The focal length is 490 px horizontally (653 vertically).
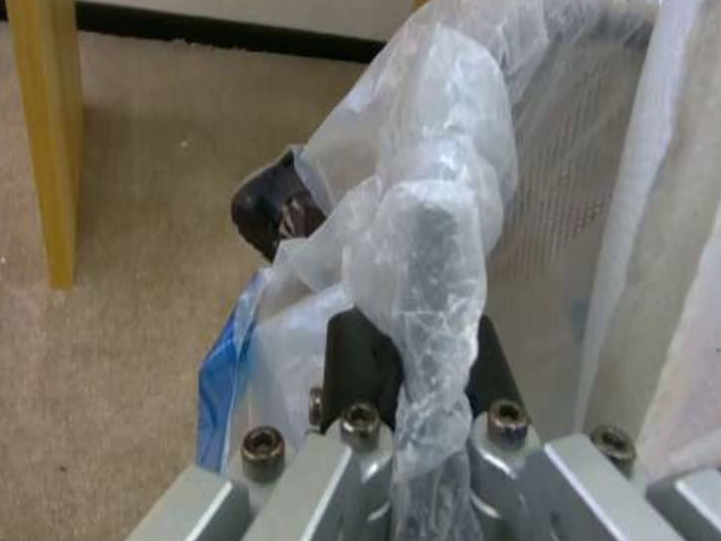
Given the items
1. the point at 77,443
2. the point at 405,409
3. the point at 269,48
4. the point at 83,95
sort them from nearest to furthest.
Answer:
the point at 405,409 < the point at 77,443 < the point at 83,95 < the point at 269,48

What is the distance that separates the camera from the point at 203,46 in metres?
1.154

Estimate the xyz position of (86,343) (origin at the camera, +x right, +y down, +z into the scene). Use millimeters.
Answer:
(-326, 65, 570)

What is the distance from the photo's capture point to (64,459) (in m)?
0.481

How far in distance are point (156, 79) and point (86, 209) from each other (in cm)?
37.0

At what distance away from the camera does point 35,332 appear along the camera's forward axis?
56.1cm

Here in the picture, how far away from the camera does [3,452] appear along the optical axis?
0.469 metres

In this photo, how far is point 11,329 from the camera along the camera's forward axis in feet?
1.832

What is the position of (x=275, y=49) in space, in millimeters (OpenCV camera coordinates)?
(-208, -409, 1223)

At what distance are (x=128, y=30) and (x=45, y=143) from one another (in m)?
0.633

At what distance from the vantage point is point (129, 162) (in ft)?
2.644

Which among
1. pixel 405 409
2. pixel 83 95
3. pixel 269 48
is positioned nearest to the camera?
pixel 405 409

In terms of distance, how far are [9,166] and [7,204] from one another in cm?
8.3

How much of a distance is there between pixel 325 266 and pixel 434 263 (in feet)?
0.233

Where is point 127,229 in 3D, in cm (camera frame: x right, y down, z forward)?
(-33.8, -4.5, 70.7)

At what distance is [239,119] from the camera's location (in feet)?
3.229

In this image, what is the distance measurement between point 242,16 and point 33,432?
0.902 metres

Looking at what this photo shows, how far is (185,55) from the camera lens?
3.616 ft

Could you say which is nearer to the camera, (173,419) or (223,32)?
(173,419)

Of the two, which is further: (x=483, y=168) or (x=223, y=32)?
(x=223, y=32)

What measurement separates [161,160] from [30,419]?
423mm

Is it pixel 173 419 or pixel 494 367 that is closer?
pixel 494 367

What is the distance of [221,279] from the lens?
69.0 centimetres
